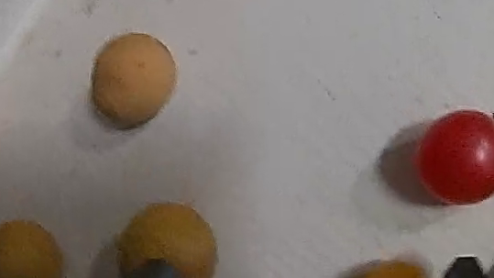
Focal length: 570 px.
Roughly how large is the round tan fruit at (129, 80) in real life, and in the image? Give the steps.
Actual size ≈ 2.7 cm
Endpoints: (103, 114), (160, 42)
Size in pixels = sqrt((160 - 103)^2 + (114 - 42)^2) = 92 px
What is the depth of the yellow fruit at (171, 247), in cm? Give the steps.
Actual size ≈ 2.5 cm
Endpoints: (126, 228), (215, 267)
Size in pixels = sqrt((215 - 126)^2 + (267 - 228)^2) = 97 px
Depth = focal length * actual size / size in pixels = 570 * 2.5 / 97 = 14.7 cm
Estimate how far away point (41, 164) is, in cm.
18.0
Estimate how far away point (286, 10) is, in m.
0.165
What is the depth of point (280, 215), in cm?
15.2
